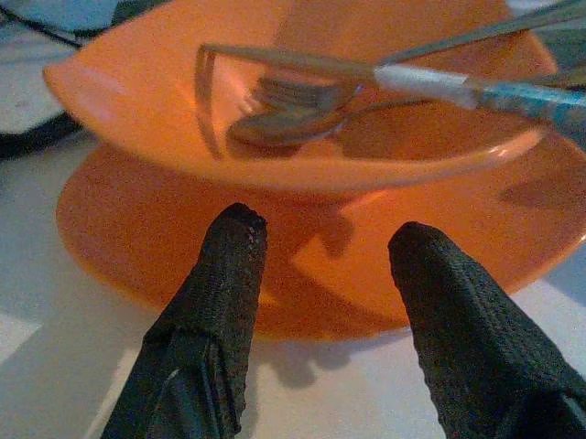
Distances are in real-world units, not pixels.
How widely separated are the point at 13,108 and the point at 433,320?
0.290 metres

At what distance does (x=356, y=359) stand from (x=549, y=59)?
12.8 centimetres

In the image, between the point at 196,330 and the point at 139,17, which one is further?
the point at 139,17

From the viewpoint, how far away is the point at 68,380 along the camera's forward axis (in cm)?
12.4

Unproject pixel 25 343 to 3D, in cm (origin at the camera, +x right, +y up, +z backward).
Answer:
(-9.8, -4.4, -13.3)

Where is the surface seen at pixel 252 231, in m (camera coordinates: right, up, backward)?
(-0.010, -0.002, -0.089)

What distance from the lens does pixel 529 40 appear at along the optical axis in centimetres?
14.5

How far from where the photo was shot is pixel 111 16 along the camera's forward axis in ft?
1.005

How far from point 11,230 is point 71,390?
90 mm

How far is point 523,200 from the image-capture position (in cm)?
14.5

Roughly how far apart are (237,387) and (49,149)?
208mm

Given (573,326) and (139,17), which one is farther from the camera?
(139,17)

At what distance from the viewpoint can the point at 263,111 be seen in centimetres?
19.6

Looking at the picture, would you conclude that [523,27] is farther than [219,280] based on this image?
Yes

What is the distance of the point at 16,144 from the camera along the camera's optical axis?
204 millimetres

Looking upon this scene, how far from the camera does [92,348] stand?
0.429 feet

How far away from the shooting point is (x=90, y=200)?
0.482 ft
